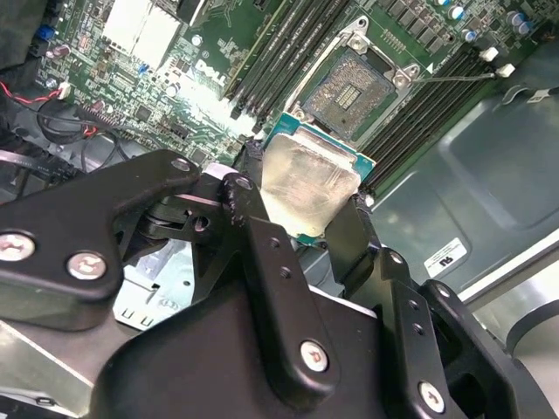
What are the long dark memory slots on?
The long dark memory slots are on the green circuit board.

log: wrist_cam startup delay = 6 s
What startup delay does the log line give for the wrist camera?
The log line gives a startup delay of 6 s.

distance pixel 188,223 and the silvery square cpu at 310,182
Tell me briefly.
About 6.0 cm apart.

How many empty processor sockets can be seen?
One socket

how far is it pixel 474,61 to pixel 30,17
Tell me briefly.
approx 31.4 cm

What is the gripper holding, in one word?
CPU

